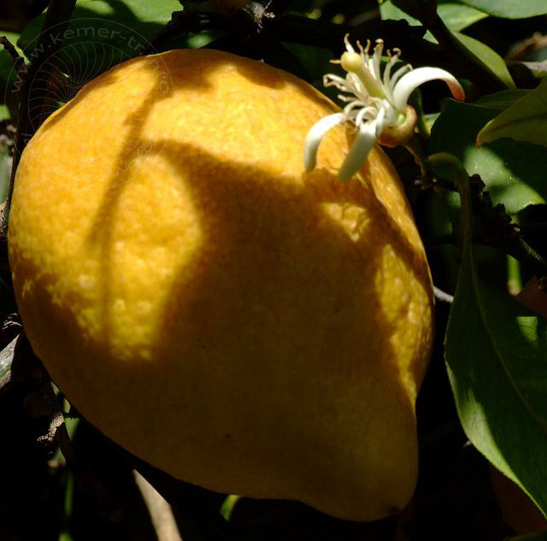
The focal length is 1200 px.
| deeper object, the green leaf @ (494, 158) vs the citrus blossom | the green leaf |
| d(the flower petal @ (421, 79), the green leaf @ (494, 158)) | 5.2 centimetres |
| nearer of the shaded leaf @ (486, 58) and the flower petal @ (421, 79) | the flower petal |
